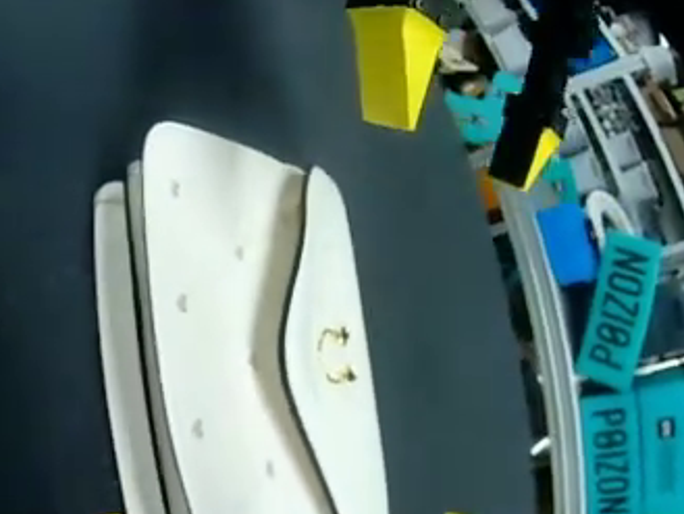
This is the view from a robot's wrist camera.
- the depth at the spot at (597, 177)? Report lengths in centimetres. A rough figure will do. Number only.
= 242
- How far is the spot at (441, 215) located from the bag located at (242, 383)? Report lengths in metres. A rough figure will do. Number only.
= 0.39
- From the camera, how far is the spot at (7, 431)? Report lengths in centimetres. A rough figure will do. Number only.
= 13
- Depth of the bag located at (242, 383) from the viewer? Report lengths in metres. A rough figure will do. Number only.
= 0.16
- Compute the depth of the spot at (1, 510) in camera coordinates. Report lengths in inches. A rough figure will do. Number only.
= 4
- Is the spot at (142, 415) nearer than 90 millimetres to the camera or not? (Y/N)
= N
